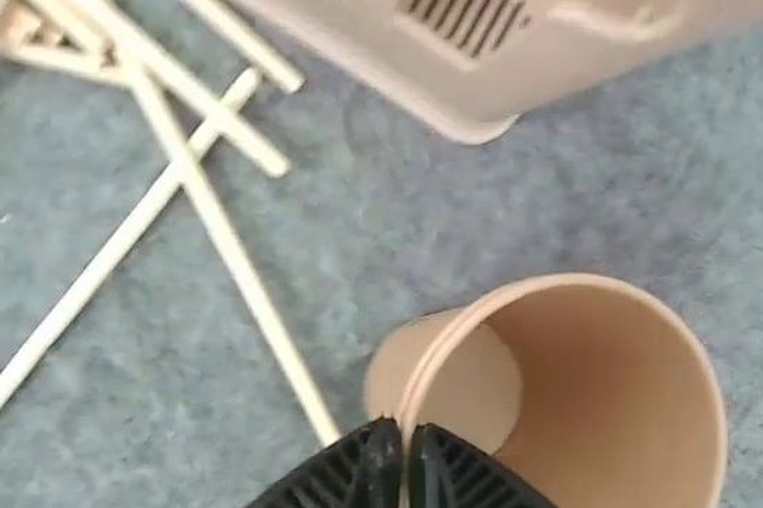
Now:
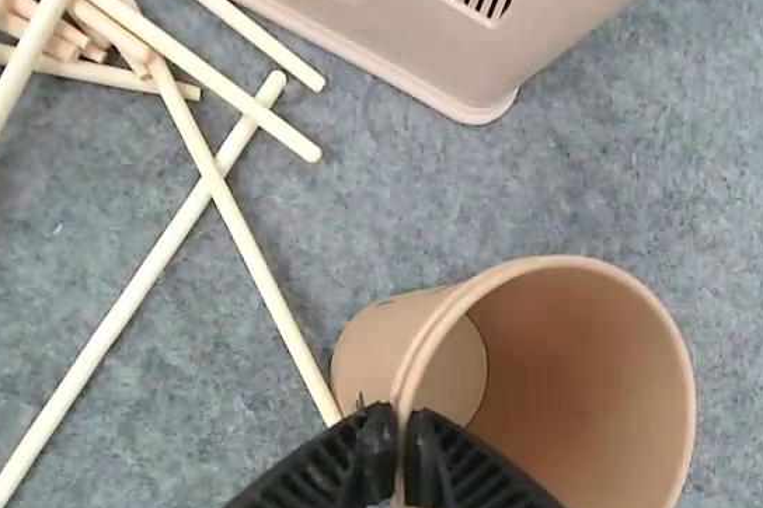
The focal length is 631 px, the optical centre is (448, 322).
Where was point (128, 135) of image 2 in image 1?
[83, 126]
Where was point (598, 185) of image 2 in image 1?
[597, 223]
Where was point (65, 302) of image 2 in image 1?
[9, 294]
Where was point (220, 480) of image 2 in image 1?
[159, 482]
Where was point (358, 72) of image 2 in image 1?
[342, 75]
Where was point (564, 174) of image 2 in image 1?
[561, 207]
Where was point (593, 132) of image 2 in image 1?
[602, 163]
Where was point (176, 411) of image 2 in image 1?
[116, 412]
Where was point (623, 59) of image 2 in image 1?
[650, 83]
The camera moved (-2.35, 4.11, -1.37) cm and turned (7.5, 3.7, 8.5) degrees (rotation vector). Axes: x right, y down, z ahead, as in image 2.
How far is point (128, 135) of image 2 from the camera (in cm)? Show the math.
Same point in image 1: (83, 126)
Lens distortion: small
Corrected for the turn = (83, 126) rotated by (-7.5, -3.7, -8.5) degrees = (18, 266)
Disparity in y = 266 − 135 = 131 px
Pixels from centre = 266 − 322 = -56 px
Depth = (focal length × move down − pixels from centre × move ahead) / disparity = (631 × 4.11 − (-56) × (-1.37)) / 131 = (2593.41 − 76.72) / 131 = 2516.69 / 131 = 19.2 cm
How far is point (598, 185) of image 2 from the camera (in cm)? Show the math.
Same point in image 1: (597, 223)
Lens distortion: small
Corrected for the turn = (597, 223) rotated by (-7.5, -3.7, -8.5) degrees = (543, 289)
Disparity in y = 289 − 185 = 104 px
Pixels from centre = 289 − 322 = -33 px
Depth = (focal length × move down − pixels from centre × move ahead) / disparity = (631 × 4.11 − (-33) × (-1.37)) / 104 = (2593.41 − 45.21) / 104 = 2548.2 / 104 = 24.5 cm
